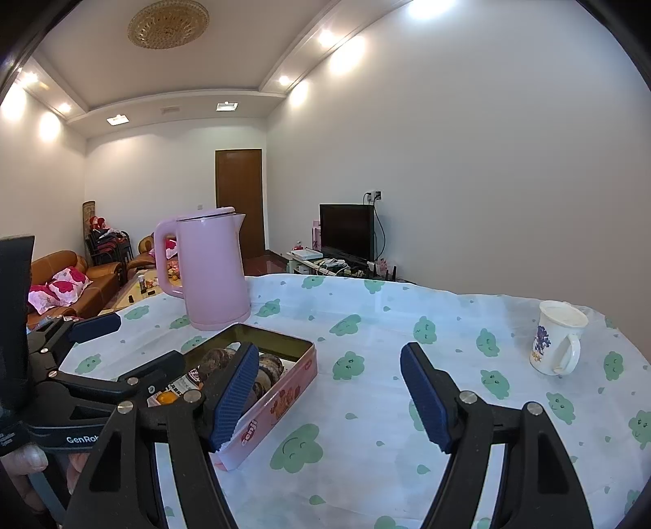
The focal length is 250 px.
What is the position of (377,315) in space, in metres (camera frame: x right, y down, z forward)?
(0.093, 0.067, 0.469)

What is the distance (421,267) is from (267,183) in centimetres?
347.6

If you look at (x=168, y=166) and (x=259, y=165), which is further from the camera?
(x=259, y=165)

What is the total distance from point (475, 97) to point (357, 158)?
1207 mm

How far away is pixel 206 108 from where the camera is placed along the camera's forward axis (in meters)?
3.012

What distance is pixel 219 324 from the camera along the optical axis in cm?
44.8

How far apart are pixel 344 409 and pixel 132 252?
454.8 cm

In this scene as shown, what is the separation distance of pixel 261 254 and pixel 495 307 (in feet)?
14.487

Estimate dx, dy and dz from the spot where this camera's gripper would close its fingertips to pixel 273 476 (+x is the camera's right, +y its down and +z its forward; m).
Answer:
(-0.052, 0.145, 0.045)

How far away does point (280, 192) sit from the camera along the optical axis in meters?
3.668

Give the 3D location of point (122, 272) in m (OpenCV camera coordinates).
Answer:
(-2.878, -0.111, 2.604)

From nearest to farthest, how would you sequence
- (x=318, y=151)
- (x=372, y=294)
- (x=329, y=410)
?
(x=329, y=410) → (x=372, y=294) → (x=318, y=151)

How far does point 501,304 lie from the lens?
1.308ft

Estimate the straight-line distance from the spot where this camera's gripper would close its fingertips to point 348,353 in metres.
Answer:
0.261

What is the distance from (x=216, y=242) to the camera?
16.58 inches

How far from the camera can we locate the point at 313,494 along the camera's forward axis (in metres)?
0.157

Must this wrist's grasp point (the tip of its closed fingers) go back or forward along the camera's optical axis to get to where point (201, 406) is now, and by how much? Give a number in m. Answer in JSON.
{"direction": "back", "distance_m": 0.060}

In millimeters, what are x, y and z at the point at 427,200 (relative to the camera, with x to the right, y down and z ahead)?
(648, -529, 1508)

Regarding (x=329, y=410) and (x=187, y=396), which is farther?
(x=329, y=410)

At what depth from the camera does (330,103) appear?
217.0 centimetres

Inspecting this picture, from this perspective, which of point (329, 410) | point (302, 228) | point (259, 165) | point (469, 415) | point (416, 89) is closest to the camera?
point (469, 415)

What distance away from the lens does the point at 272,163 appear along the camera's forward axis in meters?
3.827

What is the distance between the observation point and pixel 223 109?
10.498ft

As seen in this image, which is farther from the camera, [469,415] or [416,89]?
[416,89]

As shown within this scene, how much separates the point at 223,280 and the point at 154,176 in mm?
4280

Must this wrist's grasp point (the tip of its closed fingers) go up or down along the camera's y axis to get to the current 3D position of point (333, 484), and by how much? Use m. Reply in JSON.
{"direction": "down", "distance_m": 0.146}

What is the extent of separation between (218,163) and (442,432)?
184.58 inches
